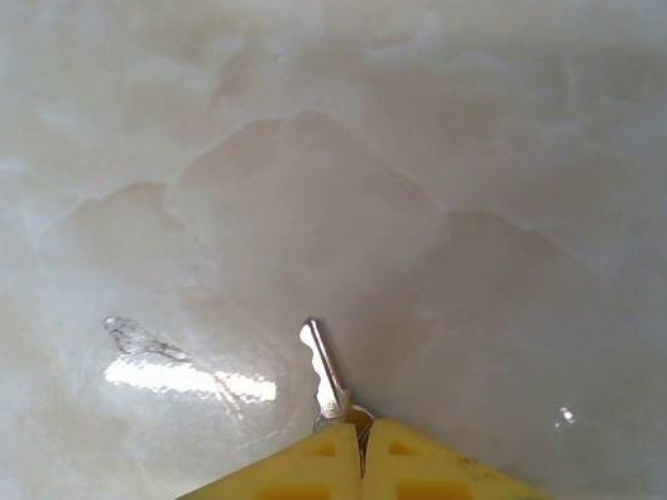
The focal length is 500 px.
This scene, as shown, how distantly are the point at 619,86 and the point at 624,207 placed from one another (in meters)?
0.019

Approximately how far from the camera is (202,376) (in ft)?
0.318

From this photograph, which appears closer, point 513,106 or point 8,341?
point 513,106

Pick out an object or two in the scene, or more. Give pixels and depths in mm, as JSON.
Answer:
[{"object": "bench", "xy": [526, 144], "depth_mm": 79}]

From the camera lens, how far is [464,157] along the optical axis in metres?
0.081

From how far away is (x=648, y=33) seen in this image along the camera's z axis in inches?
2.89

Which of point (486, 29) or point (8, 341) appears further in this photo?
point (8, 341)

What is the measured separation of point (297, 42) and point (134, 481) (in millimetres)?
92

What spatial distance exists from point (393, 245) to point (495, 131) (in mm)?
25

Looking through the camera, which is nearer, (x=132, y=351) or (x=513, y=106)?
(x=513, y=106)

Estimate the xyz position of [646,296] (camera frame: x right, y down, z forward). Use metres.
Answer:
(0.053, 0.008, 0.080)

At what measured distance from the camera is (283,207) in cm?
8.8

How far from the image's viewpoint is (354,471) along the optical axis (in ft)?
0.234

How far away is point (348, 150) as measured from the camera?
84mm

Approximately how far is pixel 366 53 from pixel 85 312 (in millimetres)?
72

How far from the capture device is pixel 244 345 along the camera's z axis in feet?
0.309

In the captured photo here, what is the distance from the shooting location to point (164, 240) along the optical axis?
0.305 feet

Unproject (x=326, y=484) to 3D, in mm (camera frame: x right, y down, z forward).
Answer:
(-1, 33, 69)
